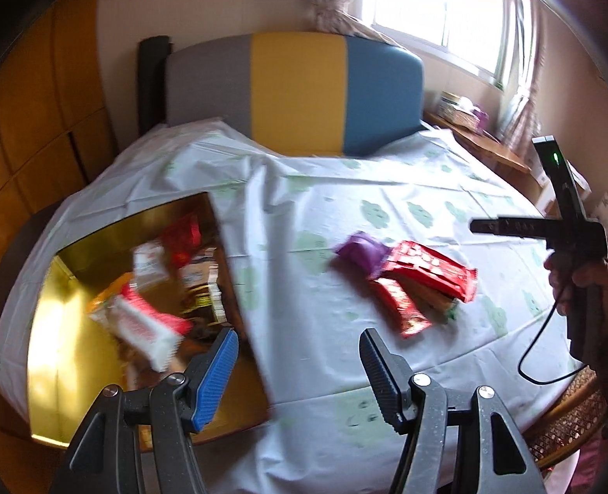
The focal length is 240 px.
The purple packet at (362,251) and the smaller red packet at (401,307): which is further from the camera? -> the purple packet
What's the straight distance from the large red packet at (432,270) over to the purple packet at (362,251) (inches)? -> roughly 3.3 inches
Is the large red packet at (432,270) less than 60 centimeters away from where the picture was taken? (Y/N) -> Y
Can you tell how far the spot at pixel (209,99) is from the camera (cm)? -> roughly 78.1 centimeters
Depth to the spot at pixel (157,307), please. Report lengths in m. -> roughly 0.220 meters
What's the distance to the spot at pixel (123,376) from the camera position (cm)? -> roughly 16.1 centimeters
